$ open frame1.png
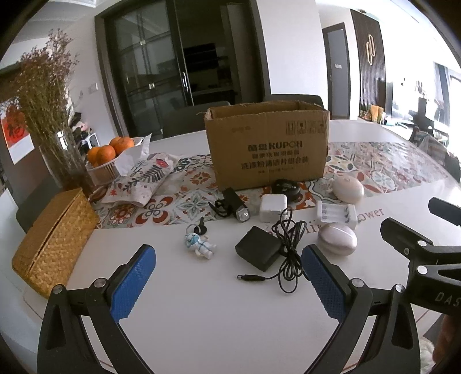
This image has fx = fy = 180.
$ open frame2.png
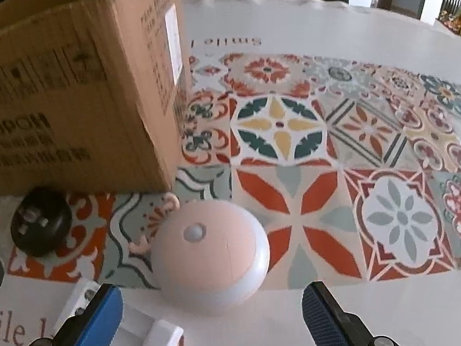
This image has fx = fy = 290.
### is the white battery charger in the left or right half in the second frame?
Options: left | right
left

